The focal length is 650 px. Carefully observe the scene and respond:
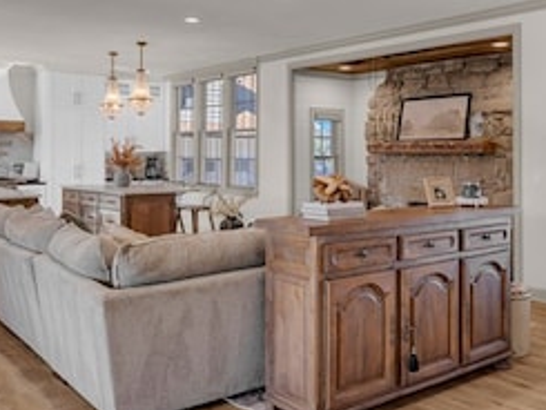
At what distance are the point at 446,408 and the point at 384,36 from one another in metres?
4.48

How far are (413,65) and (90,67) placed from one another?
5217 mm

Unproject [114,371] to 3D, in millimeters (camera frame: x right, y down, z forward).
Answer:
(-706, 736, 3074)

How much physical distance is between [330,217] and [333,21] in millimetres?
3741

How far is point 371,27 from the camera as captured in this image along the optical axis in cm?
663

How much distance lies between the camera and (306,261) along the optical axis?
3016 mm

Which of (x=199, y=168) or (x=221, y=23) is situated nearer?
(x=221, y=23)

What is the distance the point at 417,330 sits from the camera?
338 centimetres

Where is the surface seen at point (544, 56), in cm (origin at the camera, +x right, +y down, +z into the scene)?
(233, -127, 529)

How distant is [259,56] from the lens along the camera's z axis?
8.75m

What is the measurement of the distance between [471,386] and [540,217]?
233 centimetres

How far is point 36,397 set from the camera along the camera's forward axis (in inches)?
143

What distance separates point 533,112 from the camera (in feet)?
17.8

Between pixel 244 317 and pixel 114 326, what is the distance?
701 millimetres

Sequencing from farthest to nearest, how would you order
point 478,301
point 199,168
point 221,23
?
point 199,168, point 221,23, point 478,301

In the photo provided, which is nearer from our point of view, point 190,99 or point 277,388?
point 277,388

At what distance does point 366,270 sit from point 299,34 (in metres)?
4.65

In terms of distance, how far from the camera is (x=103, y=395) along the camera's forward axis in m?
3.20

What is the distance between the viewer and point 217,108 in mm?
10068

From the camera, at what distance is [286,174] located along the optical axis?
8.52 metres

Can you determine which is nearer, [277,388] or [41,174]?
[277,388]

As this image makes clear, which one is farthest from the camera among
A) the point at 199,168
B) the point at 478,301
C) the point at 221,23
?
the point at 199,168

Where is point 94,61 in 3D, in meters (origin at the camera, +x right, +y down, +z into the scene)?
(-2.62, -2.16, 9.57)
